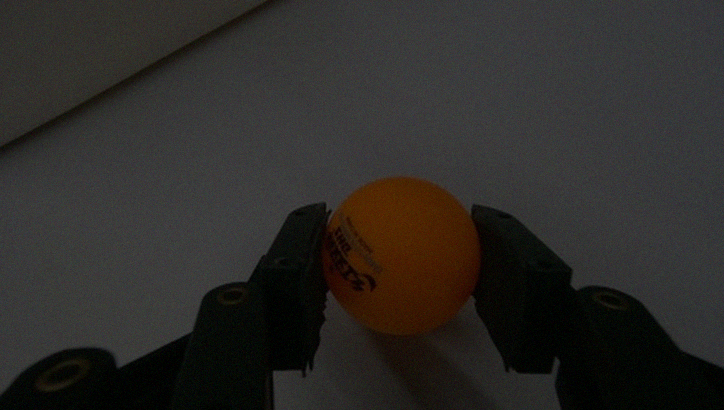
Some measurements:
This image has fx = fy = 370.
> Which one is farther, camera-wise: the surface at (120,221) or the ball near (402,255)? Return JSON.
{"value": "surface at (120,221)"}
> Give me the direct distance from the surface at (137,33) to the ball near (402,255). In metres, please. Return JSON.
{"value_m": 0.177}
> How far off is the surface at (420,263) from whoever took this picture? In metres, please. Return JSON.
{"value_m": 0.067}
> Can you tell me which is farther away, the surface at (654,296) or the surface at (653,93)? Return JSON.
{"value": "surface at (653,93)"}
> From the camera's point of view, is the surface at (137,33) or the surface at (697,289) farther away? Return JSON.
{"value": "surface at (137,33)"}
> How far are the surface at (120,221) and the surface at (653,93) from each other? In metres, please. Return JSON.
{"value_m": 0.234}
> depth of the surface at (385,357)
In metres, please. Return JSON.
{"value_m": 0.116}
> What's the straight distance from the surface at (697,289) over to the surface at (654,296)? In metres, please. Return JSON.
{"value_m": 0.014}
